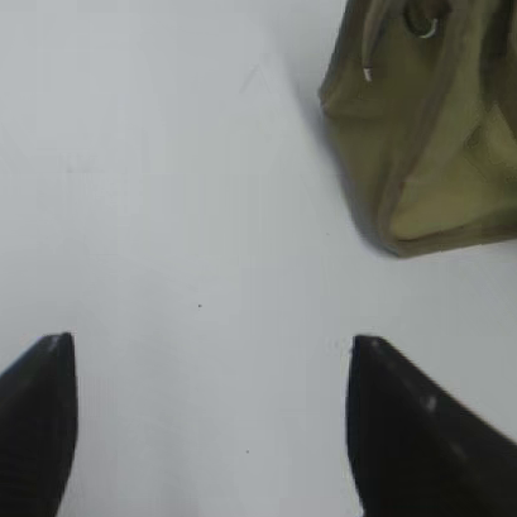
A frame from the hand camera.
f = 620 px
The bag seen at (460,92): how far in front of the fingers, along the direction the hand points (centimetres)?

Roughly 23.6 centimetres.

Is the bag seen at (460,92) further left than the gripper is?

no

